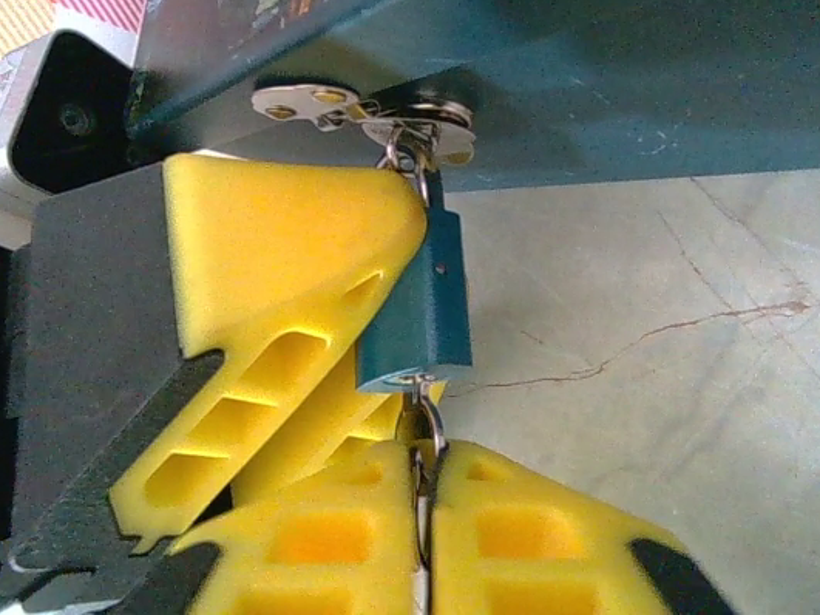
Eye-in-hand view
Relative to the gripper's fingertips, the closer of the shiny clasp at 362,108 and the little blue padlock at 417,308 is the little blue padlock.
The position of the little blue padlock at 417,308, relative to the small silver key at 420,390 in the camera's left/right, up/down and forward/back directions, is 1 millimetre left, 13 millimetres up and 7 millimetres back.
